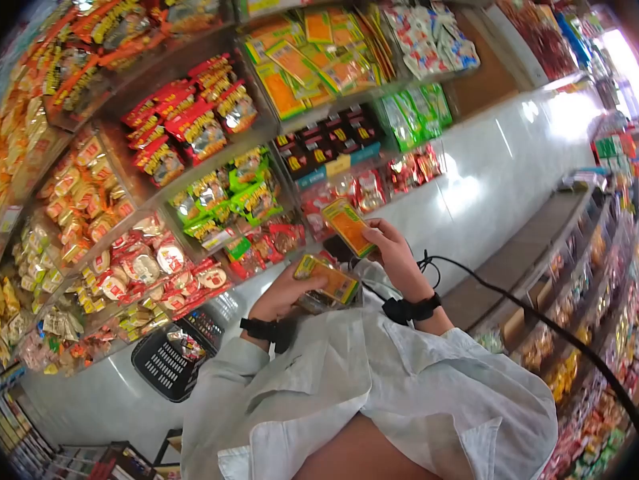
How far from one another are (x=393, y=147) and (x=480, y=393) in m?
0.63

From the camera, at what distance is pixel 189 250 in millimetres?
567

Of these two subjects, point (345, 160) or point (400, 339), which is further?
point (345, 160)

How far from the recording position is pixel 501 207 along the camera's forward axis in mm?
1581

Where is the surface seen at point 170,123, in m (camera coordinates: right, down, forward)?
(-0.306, -0.243, 0.398)

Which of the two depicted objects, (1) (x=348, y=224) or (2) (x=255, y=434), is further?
(1) (x=348, y=224)

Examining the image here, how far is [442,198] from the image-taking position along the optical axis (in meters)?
1.54

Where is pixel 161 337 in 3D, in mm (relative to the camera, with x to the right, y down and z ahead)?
(-993, 606, 1222)

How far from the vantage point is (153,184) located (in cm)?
42.6

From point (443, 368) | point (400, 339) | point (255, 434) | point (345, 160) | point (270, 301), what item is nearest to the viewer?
point (255, 434)

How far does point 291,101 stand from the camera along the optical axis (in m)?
0.38

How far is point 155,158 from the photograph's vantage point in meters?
0.38

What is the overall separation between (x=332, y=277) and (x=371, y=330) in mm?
136

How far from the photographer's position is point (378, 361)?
27.9cm

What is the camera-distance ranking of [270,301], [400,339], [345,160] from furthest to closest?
[345,160] → [270,301] → [400,339]

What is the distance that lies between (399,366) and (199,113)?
0.53 metres

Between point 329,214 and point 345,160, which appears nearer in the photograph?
point 329,214

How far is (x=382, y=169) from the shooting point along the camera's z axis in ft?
2.54

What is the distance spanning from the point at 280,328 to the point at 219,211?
1.084 ft

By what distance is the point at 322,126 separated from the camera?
0.62 m

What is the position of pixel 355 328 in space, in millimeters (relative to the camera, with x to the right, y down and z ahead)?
(57, 139, 368)

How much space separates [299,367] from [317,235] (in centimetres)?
56.0

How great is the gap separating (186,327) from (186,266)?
0.57 m
